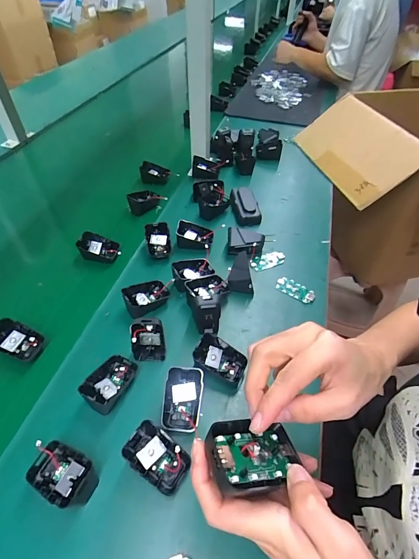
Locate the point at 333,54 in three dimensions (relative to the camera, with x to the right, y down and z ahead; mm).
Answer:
(459, -834, 1130)

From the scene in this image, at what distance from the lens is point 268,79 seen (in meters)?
1.24

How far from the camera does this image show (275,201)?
69.1 cm

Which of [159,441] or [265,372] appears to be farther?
[159,441]

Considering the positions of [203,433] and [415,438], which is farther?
[203,433]

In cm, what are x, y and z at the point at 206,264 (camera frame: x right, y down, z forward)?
(-0.6, -2.6, 53.7)

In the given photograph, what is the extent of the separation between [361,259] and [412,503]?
0.84 metres

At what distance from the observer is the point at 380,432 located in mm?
290

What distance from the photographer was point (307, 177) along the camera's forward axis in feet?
2.53

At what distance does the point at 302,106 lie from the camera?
1103 millimetres

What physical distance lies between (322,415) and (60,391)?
13.00 inches

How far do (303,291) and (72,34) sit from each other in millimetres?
2580

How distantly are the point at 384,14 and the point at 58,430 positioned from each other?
5.512 feet

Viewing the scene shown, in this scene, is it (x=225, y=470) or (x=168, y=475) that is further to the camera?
(x=168, y=475)

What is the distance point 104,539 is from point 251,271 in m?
0.40

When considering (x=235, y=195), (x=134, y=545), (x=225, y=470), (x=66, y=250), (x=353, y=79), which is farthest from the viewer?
(x=353, y=79)

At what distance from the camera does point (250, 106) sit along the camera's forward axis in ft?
3.44

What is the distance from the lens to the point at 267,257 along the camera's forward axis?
1.881ft

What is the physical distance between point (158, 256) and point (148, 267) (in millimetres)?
37

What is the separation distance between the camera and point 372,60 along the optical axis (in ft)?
3.97

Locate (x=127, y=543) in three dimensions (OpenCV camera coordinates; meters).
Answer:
(-0.081, 0.262, 0.314)

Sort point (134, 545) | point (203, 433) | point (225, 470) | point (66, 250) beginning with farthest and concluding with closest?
point (66, 250)
point (203, 433)
point (134, 545)
point (225, 470)

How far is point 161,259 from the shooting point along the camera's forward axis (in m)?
0.55
